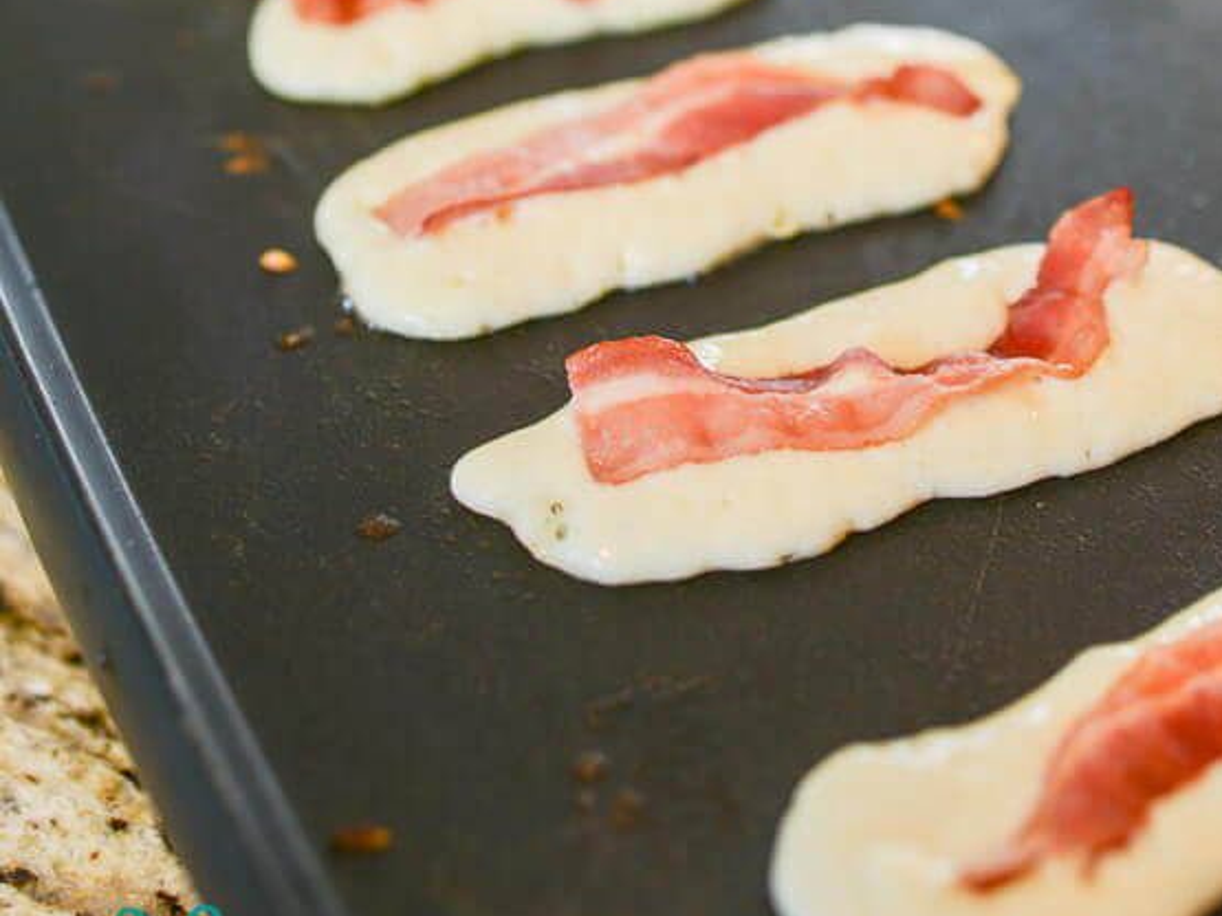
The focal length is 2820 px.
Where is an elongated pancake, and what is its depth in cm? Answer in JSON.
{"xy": [875, 408], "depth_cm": 44.7}
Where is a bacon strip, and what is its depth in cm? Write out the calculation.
Location: (655, 133)
Edge pixels: (377, 208), (941, 67)
Size in the image = sqrt((941 - 377)^2 + (208 - 67)^2) = 581 px
Real size: about 10.4 cm
Distance = focal length * real size / size in the image = 2820 * 10.4 / 581 = 50.5 cm
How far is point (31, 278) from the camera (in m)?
0.479
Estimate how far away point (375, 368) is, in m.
0.466
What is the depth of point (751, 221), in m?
0.495
